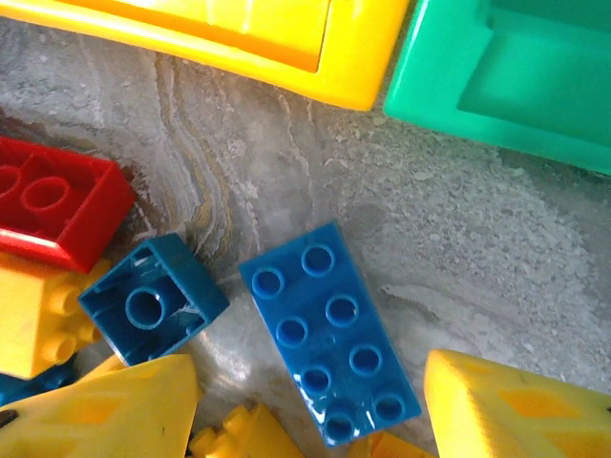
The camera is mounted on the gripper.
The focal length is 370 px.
The blue brick @ [329, 334] is at a depth of 110 millimeters.
The spot at [330, 196] lies at roughly 126 millimeters from the camera.
Measured from the camera, the closer of the spot at [308, 445] and the spot at [16, 240] is the spot at [16, 240].
Measured point to point, the spot at [471, 168] and the blue brick @ [329, 334] are 69 millimeters apart.
From the spot at [578, 289] to the spot at [330, 196] it is 86 millimeters.
